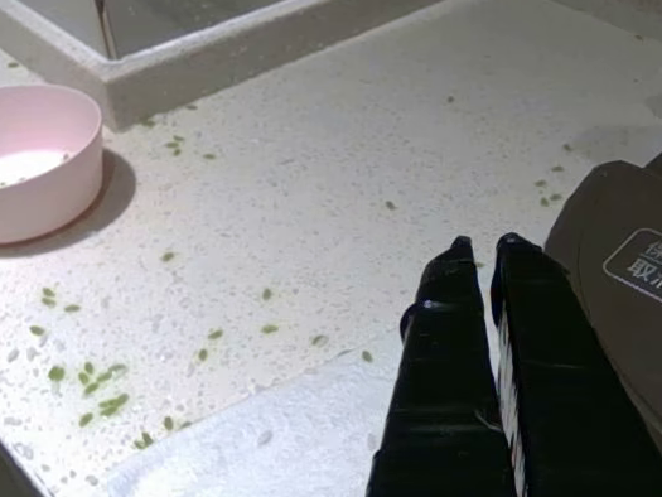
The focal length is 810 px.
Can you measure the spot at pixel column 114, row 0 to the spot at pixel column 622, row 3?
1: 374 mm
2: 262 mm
1
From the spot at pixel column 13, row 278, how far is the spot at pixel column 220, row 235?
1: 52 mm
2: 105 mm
2
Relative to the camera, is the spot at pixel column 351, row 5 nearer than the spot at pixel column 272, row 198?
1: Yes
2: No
2
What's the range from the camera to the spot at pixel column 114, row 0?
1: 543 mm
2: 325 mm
1
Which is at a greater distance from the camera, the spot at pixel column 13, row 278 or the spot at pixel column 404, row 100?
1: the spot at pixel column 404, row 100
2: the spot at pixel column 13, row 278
1
